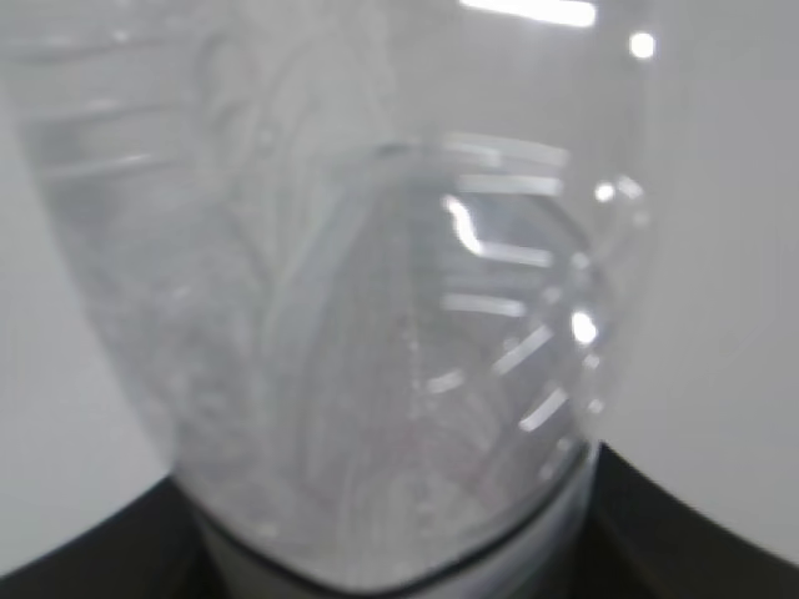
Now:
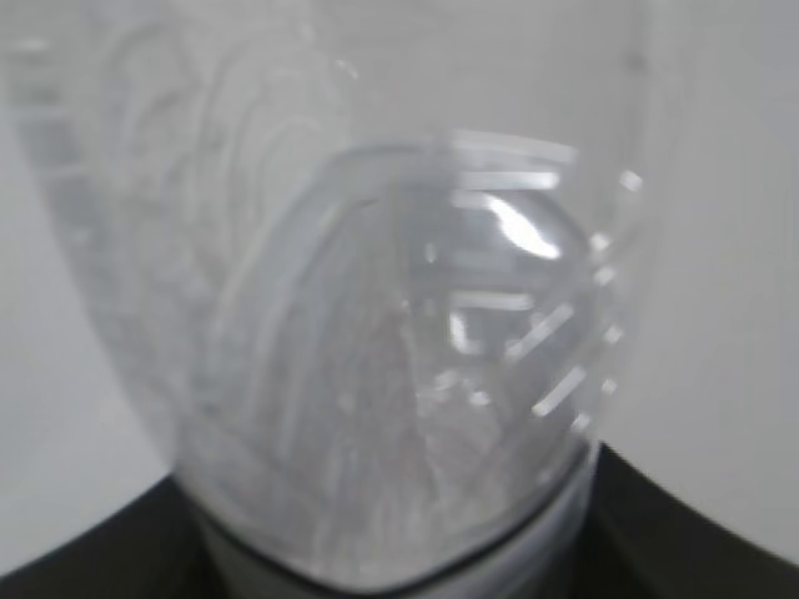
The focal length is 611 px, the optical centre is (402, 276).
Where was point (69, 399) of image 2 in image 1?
[46, 365]
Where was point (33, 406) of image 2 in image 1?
[9, 367]
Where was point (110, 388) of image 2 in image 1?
[88, 358]
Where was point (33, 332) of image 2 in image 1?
[16, 293]
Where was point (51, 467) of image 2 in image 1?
[21, 431]
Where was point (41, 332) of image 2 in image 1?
[25, 294]
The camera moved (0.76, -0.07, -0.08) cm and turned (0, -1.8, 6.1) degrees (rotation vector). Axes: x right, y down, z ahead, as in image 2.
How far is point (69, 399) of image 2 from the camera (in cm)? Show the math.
Same point in image 1: (46, 365)
Lens distortion: small
Without the rotation = (46, 365) rotated by (0, 1.8, -6.1) degrees = (82, 399)
Disparity in x = 82 - 69 = 13 px
Pixels from centre = 82 - 402 = -320 px
Depth = (focal length · move right - pixels from centre · move ahead) / disparity = (611 · 0.76 - (-320) · (-0.08)) / 13 = (464.36 - 25.6) / 13 = 438.76 / 13 = 33.8 cm
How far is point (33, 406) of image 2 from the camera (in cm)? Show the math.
Same point in image 1: (9, 367)
Lens distortion: small
Without the rotation = (9, 367) rotated by (0, 1.8, -6.1) degrees = (47, 405)
Disparity in x = 47 - 33 = 14 px
Pixels from centre = 47 - 402 = -355 px
Depth = (focal length · move right - pixels from centre · move ahead) / disparity = (611 · 0.76 - (-355) · (-0.08)) / 14 = (464.36 - 28.4) / 14 = 435.96 / 14 = 31.1 cm
